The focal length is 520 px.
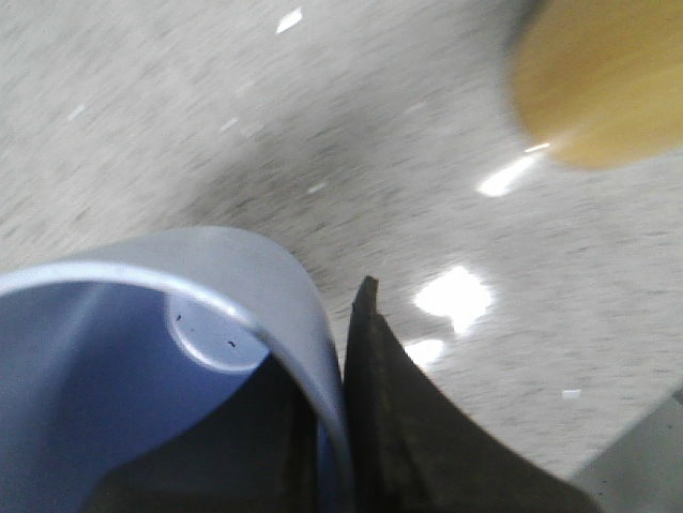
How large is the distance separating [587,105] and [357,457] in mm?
153

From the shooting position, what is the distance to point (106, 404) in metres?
0.144

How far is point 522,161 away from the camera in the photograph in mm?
237

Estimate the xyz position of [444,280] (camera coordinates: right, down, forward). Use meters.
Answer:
(0.047, 0.011, 0.238)

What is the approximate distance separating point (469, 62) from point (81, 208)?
0.193 metres

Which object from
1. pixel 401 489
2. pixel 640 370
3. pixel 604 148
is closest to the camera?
pixel 401 489

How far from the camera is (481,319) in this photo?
238mm

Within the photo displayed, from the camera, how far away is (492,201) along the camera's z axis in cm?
23.8

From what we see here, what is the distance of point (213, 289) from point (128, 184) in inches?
7.35

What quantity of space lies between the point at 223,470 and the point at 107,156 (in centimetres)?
22.2

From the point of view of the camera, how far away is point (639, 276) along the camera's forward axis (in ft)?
0.774

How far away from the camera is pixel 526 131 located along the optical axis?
23.2cm

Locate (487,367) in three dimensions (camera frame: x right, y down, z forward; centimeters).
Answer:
(6.5, 5.0, 23.9)

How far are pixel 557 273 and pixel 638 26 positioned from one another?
121mm

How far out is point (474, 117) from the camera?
9.37 inches

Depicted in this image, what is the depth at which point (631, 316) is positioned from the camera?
0.236 m

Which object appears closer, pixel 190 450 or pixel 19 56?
pixel 190 450

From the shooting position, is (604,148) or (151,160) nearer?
(604,148)

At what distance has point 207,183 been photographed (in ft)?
0.805

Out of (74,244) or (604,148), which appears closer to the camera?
(604,148)

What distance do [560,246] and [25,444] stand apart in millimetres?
211

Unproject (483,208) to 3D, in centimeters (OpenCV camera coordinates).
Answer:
(6.4, -2.2, 23.8)

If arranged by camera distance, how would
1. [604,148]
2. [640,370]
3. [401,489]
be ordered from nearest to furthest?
[401,489] < [604,148] < [640,370]
